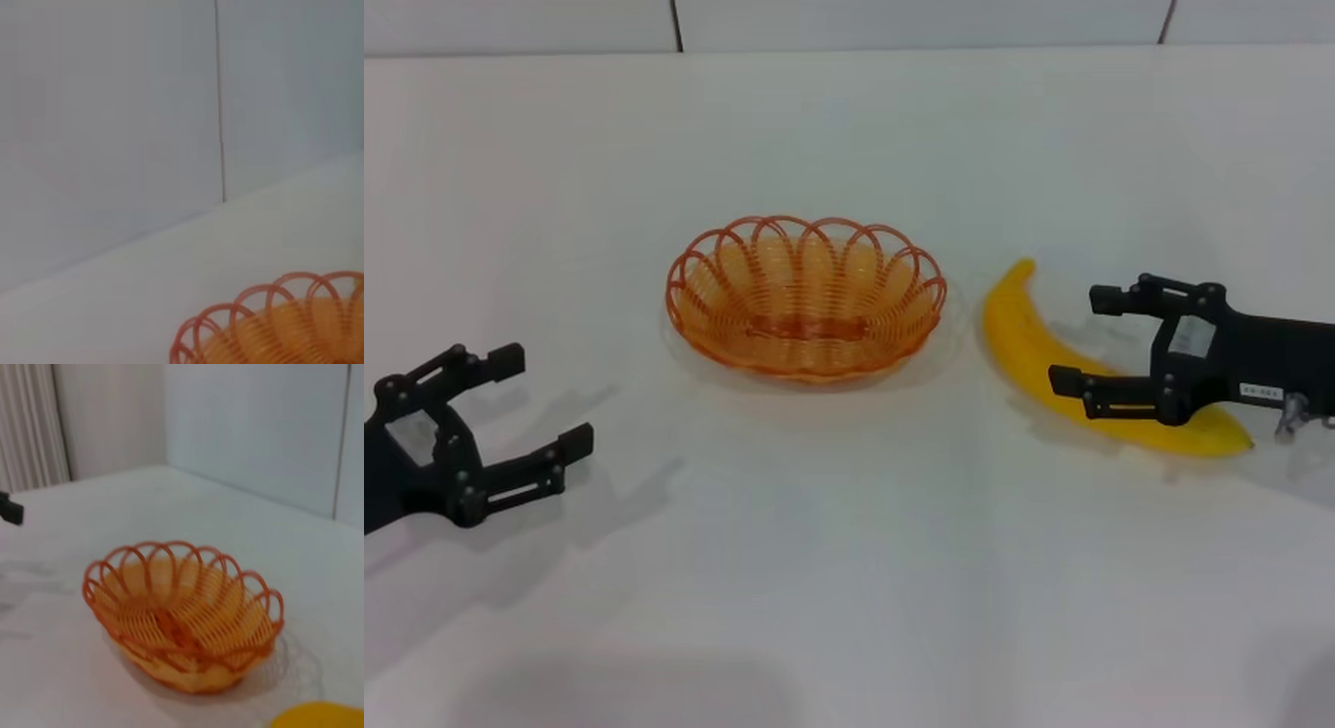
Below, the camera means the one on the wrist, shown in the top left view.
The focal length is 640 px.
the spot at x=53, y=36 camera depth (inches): 21.2
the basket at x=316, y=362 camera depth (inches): 15.1
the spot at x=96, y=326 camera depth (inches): 18.8
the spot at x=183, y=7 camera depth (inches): 25.6
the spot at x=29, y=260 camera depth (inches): 22.0
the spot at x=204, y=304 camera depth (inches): 19.7
